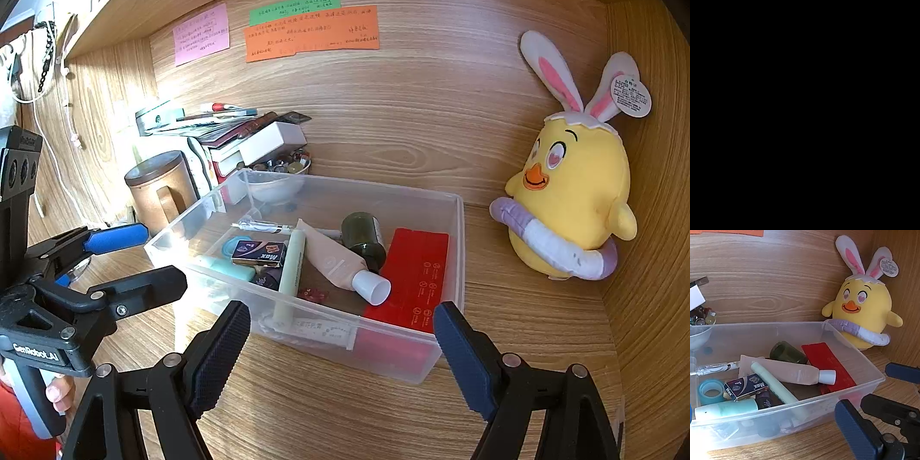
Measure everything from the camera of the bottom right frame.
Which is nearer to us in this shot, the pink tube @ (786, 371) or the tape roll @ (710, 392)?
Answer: Should be the tape roll.
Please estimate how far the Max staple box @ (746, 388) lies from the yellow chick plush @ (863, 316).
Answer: My estimate is 28.2 cm.
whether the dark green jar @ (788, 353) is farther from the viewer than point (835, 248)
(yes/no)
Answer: No.
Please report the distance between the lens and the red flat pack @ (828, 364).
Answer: It's 29.5 cm away.
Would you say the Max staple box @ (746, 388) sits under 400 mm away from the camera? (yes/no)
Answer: Yes.
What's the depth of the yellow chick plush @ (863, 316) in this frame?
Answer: Close to 36.3 cm.
